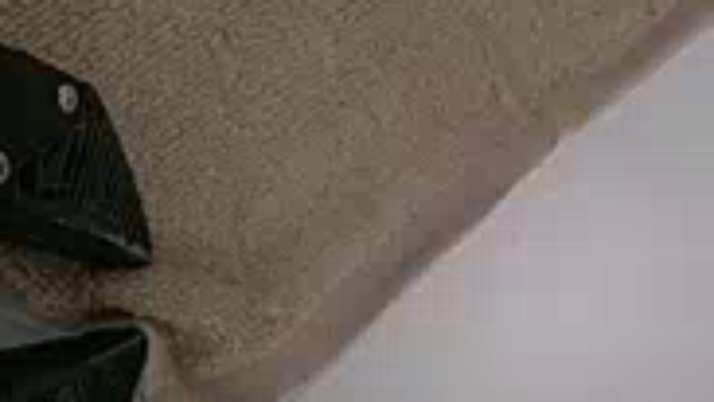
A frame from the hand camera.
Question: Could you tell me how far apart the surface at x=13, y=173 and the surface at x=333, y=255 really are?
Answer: About 9.1 cm apart.

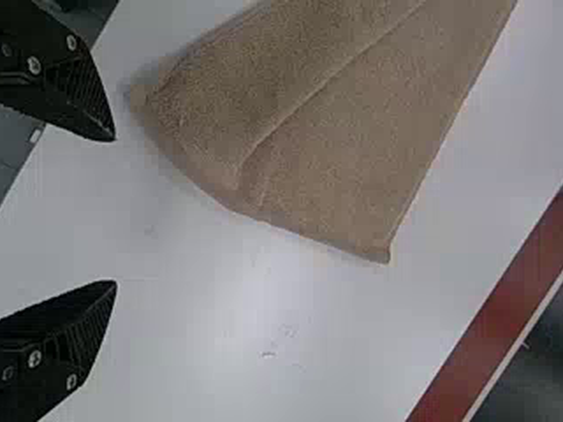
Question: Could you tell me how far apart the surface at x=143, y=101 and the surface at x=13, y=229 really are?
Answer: About 12.3 cm apart.

